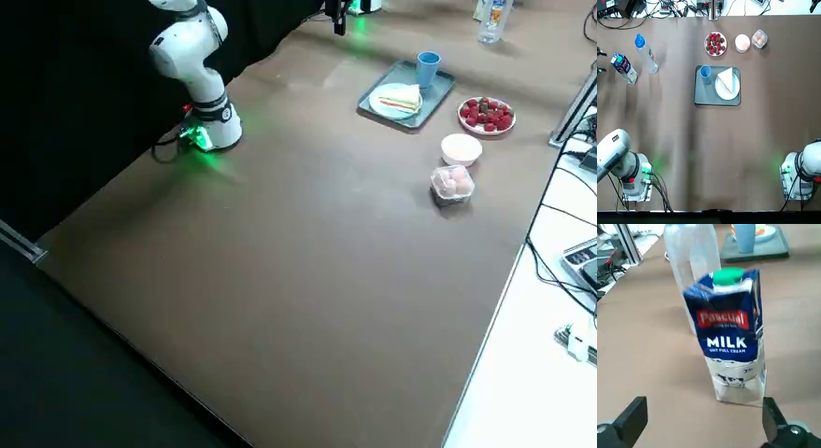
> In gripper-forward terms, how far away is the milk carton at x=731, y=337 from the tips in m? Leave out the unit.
0.072
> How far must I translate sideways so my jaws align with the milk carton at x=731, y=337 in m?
0.023 to the right
